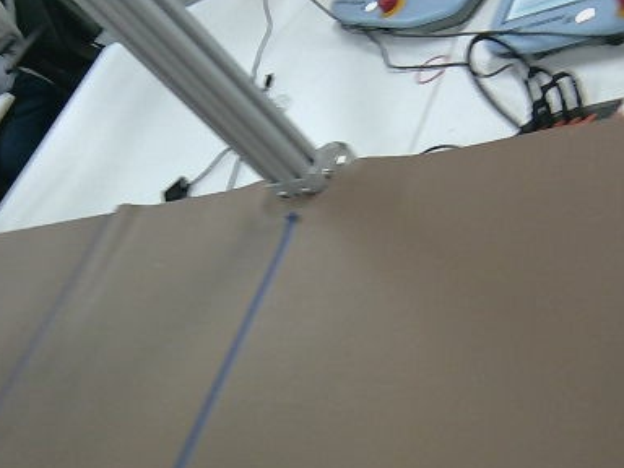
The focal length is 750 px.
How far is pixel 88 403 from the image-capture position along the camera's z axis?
77.8 centimetres

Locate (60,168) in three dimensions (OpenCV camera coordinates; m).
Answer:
(-0.543, -0.141, 1.642)

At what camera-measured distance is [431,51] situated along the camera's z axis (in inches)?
38.11

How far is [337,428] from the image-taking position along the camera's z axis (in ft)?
1.770

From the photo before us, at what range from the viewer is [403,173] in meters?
0.668

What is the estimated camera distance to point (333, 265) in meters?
0.654

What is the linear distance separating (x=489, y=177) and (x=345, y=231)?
0.142m

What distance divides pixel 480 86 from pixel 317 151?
0.240m

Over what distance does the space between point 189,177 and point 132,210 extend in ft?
0.723

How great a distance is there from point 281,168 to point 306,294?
13.5 cm

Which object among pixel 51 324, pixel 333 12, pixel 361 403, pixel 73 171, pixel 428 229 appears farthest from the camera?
pixel 73 171

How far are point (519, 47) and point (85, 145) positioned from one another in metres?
1.069

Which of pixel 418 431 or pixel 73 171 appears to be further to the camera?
pixel 73 171

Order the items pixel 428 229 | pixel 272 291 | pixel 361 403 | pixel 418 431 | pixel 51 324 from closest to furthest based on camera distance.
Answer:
pixel 418 431 < pixel 361 403 < pixel 428 229 < pixel 272 291 < pixel 51 324

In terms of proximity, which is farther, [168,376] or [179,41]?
[168,376]

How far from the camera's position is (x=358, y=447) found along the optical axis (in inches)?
20.35

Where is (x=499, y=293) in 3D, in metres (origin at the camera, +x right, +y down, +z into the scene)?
(0.130, 0.041, 0.519)

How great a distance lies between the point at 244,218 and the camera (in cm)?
79.9

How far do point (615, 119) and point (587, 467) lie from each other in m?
0.263

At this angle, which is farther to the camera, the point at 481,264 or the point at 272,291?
the point at 272,291

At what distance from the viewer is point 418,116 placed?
2.959 ft

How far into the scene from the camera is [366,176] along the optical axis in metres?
0.700

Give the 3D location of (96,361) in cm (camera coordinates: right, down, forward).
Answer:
(-23.8, 14.1, 82.0)
